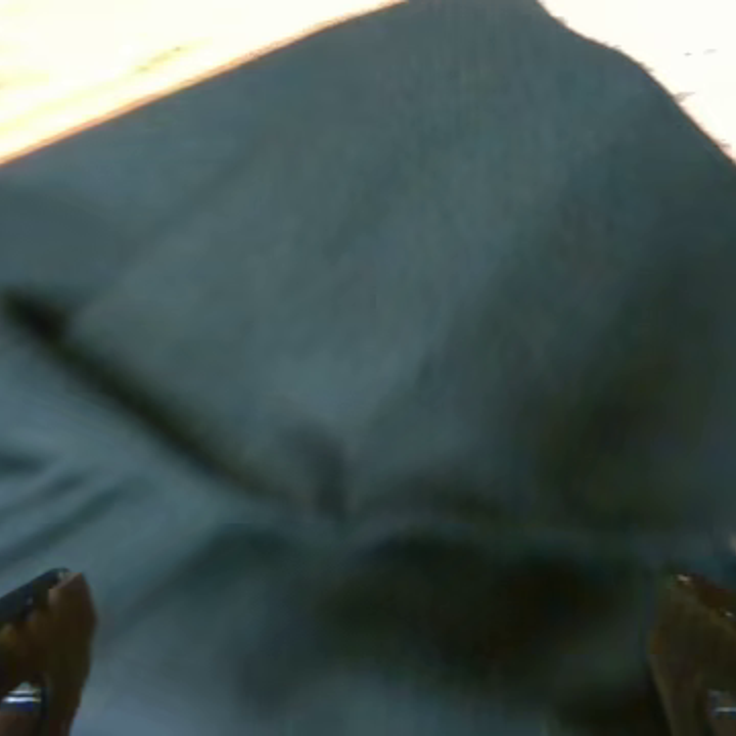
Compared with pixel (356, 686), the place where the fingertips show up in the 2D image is higher.
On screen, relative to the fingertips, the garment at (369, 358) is higher.
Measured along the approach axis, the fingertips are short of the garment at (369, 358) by 8 cm.
